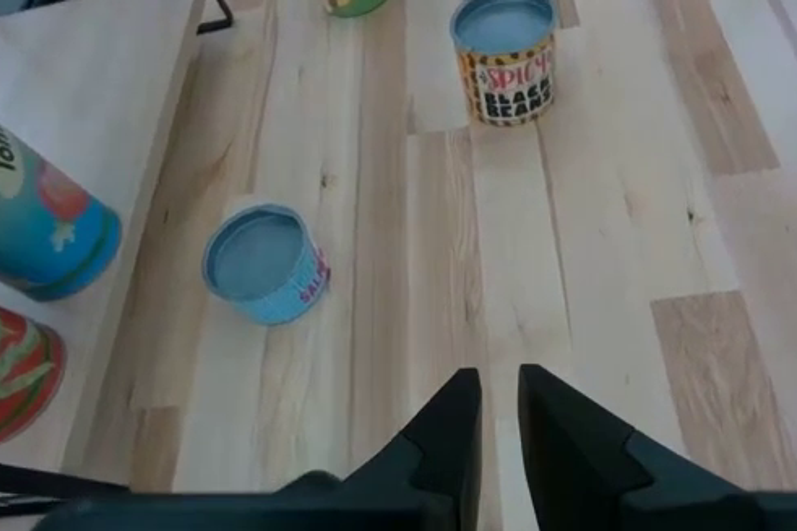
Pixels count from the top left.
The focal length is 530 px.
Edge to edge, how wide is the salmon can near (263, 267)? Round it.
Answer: My estimate is 0.07 m.
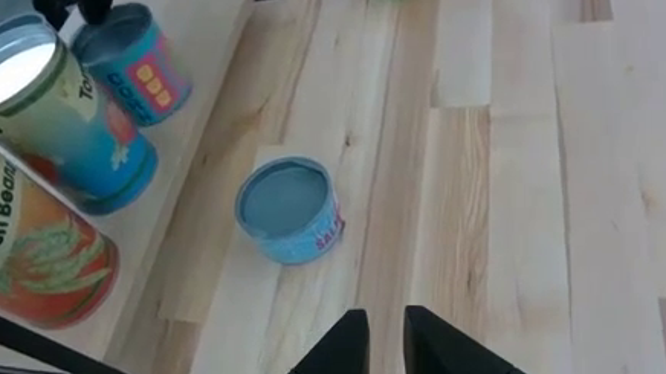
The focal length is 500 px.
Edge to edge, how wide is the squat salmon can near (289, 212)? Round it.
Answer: My estimate is 0.06 m.
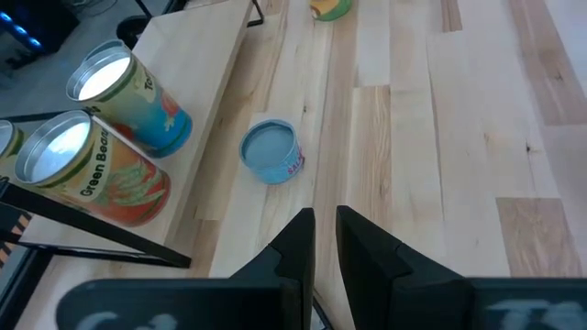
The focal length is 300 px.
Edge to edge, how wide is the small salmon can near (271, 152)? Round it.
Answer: My estimate is 0.06 m.
